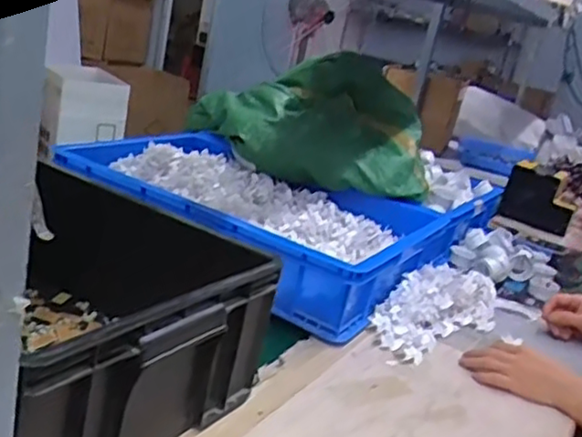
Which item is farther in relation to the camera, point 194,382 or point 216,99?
point 216,99

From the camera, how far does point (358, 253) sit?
1.212 m

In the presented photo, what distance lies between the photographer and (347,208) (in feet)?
4.423

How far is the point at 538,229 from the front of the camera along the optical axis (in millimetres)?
1968

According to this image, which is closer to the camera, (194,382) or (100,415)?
(100,415)

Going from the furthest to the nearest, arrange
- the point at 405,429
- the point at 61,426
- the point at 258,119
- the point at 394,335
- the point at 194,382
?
1. the point at 258,119
2. the point at 394,335
3. the point at 405,429
4. the point at 194,382
5. the point at 61,426

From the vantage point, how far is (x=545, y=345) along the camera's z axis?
119.8 cm

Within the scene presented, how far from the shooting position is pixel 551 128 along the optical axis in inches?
99.68

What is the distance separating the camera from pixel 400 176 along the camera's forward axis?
1.304 m

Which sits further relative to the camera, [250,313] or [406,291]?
[406,291]

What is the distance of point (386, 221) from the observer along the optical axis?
4.369 feet

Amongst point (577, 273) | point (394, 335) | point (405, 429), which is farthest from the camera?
point (577, 273)

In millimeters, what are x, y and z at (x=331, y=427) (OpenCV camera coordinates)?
(45, 233, 761)

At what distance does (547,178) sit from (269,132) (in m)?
0.991

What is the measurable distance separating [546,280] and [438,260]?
243mm

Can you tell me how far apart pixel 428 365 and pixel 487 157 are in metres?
1.924

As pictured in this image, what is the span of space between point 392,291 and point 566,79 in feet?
4.808

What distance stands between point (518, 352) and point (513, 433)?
15.7 centimetres

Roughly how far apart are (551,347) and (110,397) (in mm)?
880

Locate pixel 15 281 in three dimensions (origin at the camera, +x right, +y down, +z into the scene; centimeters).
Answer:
(-16.2, 3.7, 39.6)

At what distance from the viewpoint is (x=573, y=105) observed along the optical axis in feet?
7.623

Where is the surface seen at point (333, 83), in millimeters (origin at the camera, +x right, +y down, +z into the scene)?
(91, -286, 1450)

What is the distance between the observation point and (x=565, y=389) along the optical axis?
90.5 cm
